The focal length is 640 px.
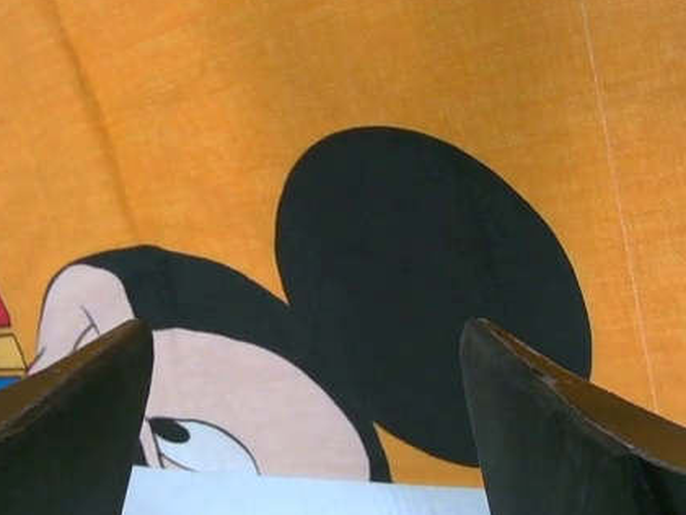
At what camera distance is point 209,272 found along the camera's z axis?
0.329 metres

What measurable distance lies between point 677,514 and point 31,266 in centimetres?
39.7

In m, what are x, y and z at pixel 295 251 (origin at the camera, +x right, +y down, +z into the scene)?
(-0.023, -0.003, 0.303)

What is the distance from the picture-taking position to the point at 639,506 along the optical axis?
72 mm

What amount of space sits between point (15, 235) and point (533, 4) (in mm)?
324

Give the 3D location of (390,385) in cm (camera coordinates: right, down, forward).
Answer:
(2.2, 6.1, 30.6)

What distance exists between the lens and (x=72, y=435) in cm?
10.0

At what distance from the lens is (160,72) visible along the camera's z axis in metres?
0.299

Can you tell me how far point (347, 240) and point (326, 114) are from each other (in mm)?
57

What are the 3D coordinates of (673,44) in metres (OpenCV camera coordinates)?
(0.109, -0.070, 0.211)

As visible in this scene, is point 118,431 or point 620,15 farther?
point 620,15

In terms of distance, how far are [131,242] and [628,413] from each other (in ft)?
0.975

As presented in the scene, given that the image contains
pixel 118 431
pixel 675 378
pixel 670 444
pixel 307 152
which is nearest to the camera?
pixel 670 444

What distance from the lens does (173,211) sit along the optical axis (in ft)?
1.064

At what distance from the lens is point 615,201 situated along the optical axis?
23.6 cm

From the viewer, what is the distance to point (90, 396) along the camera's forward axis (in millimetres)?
107

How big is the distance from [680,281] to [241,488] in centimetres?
26.4

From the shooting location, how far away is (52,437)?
0.092m

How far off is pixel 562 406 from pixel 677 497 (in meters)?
0.031

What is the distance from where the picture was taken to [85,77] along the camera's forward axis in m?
0.318

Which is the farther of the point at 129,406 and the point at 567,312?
the point at 567,312

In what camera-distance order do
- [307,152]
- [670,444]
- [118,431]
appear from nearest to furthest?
[670,444]
[118,431]
[307,152]

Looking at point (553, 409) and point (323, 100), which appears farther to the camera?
point (323, 100)
